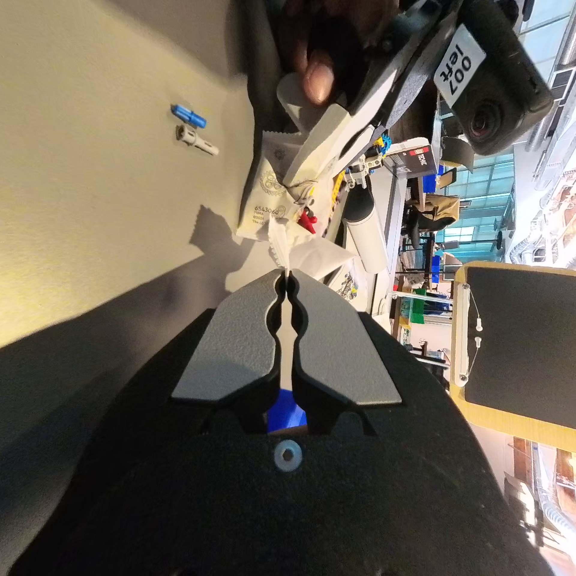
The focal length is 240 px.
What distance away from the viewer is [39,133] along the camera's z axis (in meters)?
0.086

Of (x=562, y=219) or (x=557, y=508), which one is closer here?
(x=557, y=508)

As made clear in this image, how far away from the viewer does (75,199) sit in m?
0.095

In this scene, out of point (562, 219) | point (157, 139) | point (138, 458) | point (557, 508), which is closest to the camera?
point (138, 458)

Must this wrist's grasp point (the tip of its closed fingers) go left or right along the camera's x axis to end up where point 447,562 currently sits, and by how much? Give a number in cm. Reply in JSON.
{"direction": "right", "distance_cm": 2.5}

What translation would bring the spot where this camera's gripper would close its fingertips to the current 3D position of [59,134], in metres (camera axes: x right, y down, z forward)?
(-0.085, -0.049, -0.054)

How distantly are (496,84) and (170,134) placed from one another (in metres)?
0.206

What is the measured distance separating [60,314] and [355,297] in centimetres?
31.5

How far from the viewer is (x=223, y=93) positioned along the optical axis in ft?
0.503

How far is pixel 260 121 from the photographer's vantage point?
0.604 feet

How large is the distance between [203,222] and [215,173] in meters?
0.033

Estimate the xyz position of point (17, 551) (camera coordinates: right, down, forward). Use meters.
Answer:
(-0.096, 0.093, 0.086)

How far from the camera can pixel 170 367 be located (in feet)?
0.236

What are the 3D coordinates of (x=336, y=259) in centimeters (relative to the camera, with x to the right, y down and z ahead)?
(3.1, -1.8, 15.5)

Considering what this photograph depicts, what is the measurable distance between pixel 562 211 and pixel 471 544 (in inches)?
289.61

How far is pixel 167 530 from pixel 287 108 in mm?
204

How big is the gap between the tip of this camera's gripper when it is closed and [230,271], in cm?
4.4

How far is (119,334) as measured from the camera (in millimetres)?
110

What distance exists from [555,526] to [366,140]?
6.601 meters

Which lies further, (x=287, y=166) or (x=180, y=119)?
(x=287, y=166)

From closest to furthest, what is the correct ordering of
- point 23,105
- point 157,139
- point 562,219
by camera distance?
point 23,105 < point 157,139 < point 562,219

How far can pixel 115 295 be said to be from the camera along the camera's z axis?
4.26 inches

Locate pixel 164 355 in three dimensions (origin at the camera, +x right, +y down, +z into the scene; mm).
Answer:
(-38, 21, 75)

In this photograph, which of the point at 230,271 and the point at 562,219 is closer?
the point at 230,271

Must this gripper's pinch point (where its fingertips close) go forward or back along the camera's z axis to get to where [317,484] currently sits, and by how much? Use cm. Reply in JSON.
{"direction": "back", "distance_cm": 9.8}

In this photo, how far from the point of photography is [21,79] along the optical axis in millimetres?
82

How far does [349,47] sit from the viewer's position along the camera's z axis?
5.80 inches
